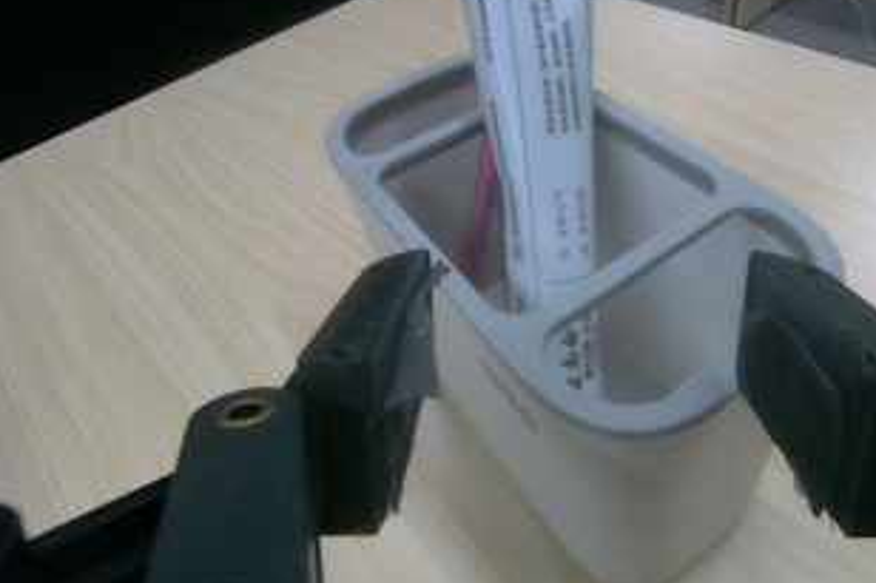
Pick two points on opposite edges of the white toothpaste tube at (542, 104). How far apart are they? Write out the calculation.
Actual size ≈ 3.1 cm
Edges: (484, 112), (591, 99)
Apparent size = √((591 − 484)² + (112 − 99)²) = 108 px
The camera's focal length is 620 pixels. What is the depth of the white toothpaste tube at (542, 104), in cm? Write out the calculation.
Distance from the camera = focal length × actual size / apparent size = 620 × 3.1 / 108 = 17.8 cm
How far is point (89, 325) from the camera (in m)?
0.301
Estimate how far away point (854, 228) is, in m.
0.296
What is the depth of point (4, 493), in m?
0.243
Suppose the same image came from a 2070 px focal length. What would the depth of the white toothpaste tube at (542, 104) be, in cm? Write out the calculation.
Distance from the camera = focal length × actual size / apparent size = 2070 × 3.1 / 108 = 59.4 cm
